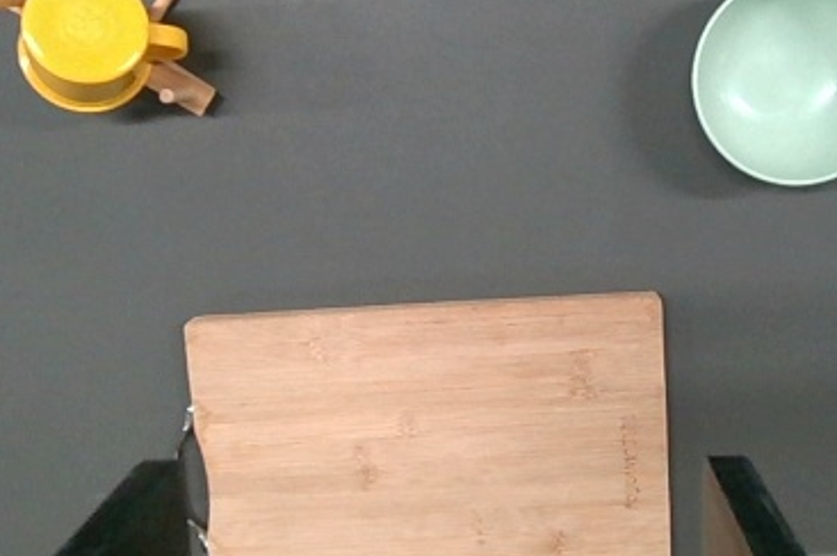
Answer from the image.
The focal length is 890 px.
- Do I correct left or right to get aligned with the yellow cup at (90,46)?
- left
- Looking down the gripper's axis, how far ahead of the tips is the yellow cup at (90,46)?
- about 0.34 m
- In the end effector frame, what up/down move lines me up with the yellow cup at (90,46)?
- up: 0.11 m
